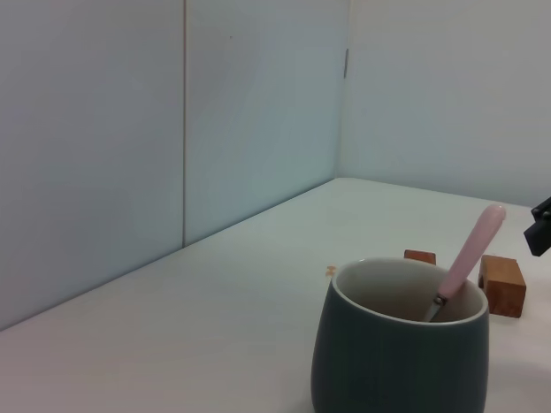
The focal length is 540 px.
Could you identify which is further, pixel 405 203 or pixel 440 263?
pixel 405 203

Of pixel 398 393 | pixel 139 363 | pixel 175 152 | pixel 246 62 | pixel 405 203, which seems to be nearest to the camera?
pixel 398 393

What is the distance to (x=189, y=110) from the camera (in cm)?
51.3

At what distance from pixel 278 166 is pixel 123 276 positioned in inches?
10.95

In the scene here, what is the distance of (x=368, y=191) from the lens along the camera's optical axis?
804 mm

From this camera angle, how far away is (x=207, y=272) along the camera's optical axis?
0.500 metres

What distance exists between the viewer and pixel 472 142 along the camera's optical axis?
0.784 metres

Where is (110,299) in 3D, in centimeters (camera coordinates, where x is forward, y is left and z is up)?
(44.3, 13.5, -7.6)

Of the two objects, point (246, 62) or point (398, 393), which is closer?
point (398, 393)

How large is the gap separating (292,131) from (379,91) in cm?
19.0

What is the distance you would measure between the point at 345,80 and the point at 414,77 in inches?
4.09

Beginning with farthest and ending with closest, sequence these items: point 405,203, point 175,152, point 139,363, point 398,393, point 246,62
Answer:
point 405,203 → point 246,62 → point 175,152 → point 139,363 → point 398,393

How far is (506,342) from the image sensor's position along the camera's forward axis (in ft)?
1.326

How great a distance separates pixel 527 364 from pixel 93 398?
28.7cm

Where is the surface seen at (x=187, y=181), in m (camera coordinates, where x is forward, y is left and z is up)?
(0.533, 0.088, 0.025)

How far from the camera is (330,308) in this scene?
0.271 meters

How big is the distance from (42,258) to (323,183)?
0.514 metres

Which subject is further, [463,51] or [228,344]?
[463,51]

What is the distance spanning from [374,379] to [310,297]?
212 mm

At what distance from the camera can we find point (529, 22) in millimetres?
712

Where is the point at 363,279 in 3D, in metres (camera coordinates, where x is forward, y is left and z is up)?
(0.304, -0.049, -0.041)

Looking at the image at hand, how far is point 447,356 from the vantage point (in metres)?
0.243

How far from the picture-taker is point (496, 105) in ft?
2.481
